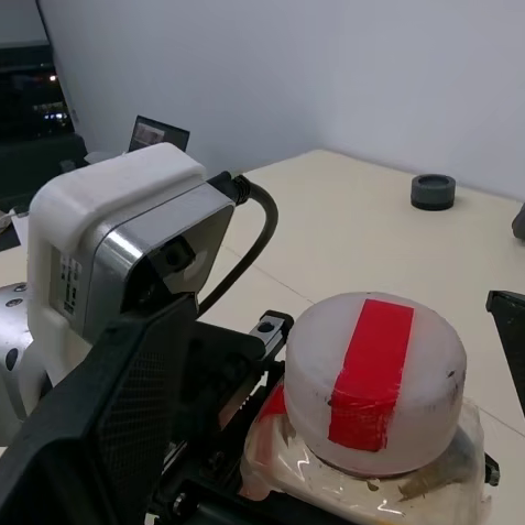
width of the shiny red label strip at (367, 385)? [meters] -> 0.011 m
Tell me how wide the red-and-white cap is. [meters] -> 0.036 m
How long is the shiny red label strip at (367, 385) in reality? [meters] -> 0.031 m
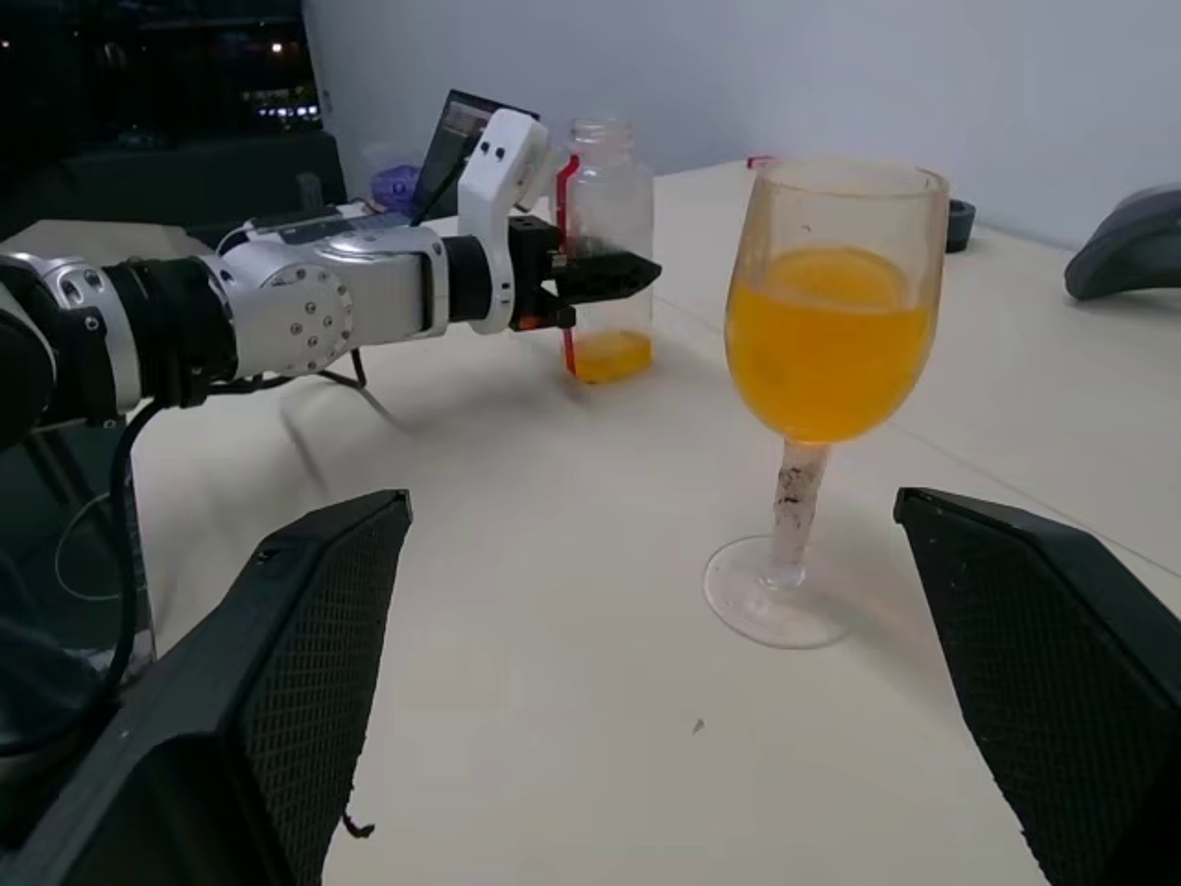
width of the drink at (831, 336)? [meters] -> 0.062 m
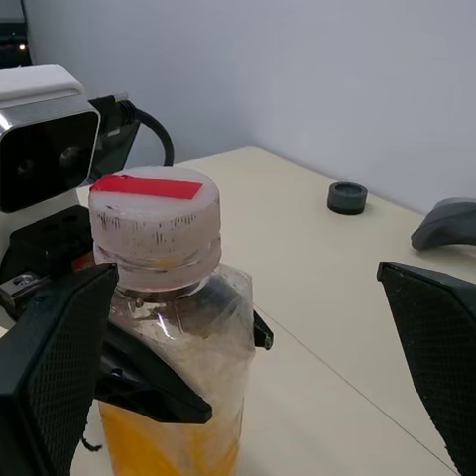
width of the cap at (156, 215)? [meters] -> 0.039 m
